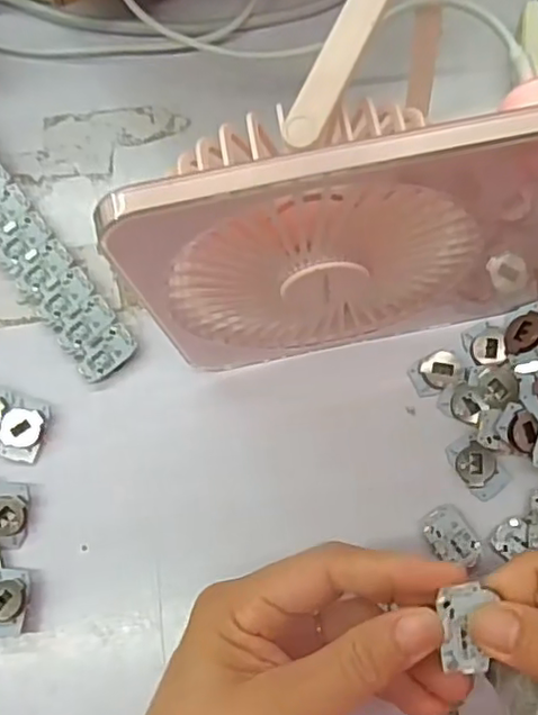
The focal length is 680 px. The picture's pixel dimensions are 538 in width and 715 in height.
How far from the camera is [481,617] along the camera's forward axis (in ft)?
0.691

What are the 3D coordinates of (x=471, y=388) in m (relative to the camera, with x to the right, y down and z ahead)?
(0.094, 0.015, 0.310)

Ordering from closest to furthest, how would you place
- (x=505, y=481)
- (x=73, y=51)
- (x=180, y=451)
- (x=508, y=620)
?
1. (x=508, y=620)
2. (x=505, y=481)
3. (x=180, y=451)
4. (x=73, y=51)

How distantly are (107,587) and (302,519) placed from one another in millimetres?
95

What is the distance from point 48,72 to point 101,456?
205 mm

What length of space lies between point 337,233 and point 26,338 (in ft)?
0.568

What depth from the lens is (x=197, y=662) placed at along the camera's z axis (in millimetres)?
216

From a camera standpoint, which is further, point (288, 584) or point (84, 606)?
point (84, 606)

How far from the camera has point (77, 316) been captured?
349 mm

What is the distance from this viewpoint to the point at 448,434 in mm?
310

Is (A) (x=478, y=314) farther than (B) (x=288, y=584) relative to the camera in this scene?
Yes

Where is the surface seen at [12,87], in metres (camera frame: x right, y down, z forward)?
(-0.127, -0.132, 0.398)

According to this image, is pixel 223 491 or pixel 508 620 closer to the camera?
pixel 508 620

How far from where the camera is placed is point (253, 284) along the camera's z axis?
0.901 feet

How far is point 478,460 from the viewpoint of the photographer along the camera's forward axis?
0.984 ft

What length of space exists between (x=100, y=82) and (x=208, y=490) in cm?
22.1

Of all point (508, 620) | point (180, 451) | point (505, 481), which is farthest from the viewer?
point (180, 451)

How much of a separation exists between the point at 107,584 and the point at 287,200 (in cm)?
18.7

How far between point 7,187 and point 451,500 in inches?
10.56

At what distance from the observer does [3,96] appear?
39.6cm

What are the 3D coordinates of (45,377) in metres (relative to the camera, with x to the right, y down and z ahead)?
(-0.106, 0.013, 0.346)

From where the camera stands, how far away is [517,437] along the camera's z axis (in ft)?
0.961

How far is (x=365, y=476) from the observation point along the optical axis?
0.312 m
